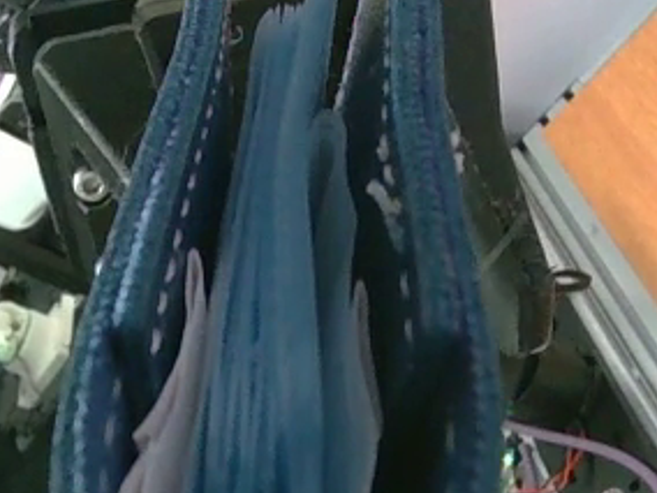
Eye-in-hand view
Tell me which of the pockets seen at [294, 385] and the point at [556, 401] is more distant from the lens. The point at [556, 401] is the more distant one.
